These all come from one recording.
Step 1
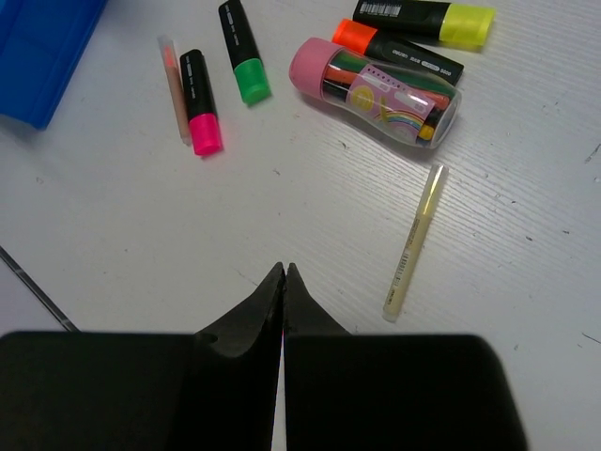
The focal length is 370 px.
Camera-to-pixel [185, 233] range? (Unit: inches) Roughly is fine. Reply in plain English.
It's about 14 inches away.
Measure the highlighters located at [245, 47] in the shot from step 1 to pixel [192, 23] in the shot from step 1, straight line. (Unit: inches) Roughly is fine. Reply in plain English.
My estimate is 3 inches.
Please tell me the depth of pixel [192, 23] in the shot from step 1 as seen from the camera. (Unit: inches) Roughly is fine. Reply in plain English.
About 14 inches from the camera.
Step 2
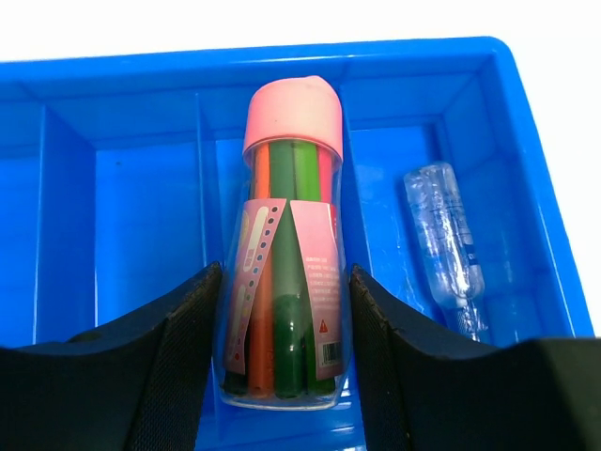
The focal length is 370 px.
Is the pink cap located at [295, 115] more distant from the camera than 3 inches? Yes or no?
yes
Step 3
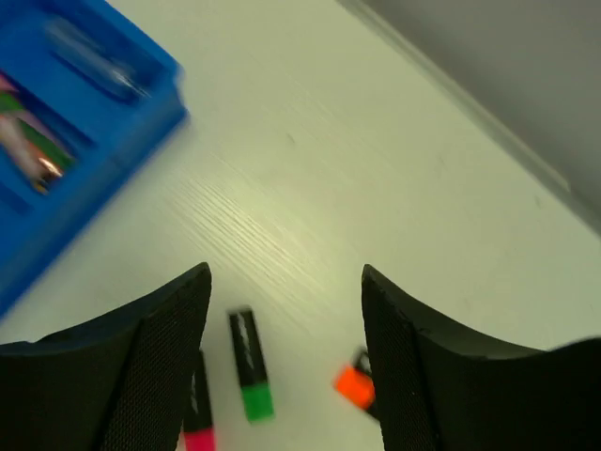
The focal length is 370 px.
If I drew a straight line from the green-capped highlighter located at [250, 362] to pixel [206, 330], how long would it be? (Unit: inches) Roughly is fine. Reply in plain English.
I'd say 2 inches.
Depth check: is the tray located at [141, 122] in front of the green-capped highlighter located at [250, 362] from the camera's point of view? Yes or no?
yes
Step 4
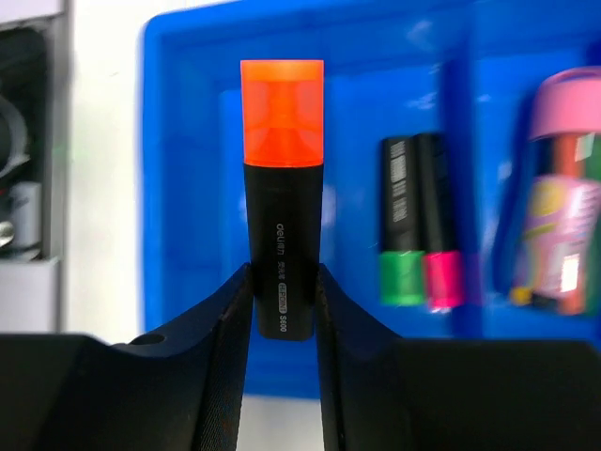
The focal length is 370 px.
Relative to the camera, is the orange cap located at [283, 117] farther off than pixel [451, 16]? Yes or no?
no
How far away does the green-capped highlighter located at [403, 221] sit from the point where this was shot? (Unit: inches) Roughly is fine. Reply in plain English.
It's roughly 9 inches from the lens.
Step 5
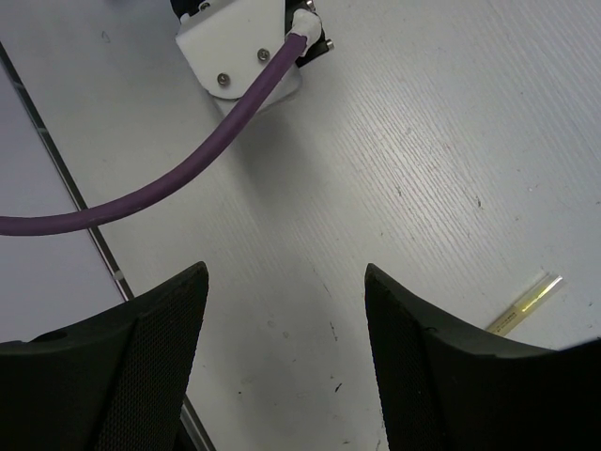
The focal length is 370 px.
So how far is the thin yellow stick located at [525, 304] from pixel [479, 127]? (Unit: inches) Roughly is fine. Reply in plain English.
About 6 inches.
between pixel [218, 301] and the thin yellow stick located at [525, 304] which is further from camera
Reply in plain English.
Pixel [218, 301] is further away.
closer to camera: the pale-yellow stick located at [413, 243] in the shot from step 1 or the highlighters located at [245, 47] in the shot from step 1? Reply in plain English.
Should be the pale-yellow stick.
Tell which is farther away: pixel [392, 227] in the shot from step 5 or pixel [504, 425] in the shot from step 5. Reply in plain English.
That's pixel [392, 227] in the shot from step 5.
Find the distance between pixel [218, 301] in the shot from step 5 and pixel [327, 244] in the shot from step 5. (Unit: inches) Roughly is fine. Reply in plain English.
approx 4 inches
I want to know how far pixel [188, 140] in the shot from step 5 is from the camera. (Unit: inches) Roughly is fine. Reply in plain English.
Roughly 13 inches from the viewpoint.
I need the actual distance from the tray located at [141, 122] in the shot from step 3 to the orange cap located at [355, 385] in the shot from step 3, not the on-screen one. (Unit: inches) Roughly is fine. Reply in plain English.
roughly 12 inches
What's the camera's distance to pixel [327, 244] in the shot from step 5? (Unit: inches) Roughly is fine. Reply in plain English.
The camera is 12 inches from pixel [327, 244] in the shot from step 5.
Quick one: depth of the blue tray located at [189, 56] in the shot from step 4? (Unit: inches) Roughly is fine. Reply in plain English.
Roughly 9 inches from the viewpoint.
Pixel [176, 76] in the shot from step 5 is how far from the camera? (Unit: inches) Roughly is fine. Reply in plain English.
I'd estimate 13 inches.
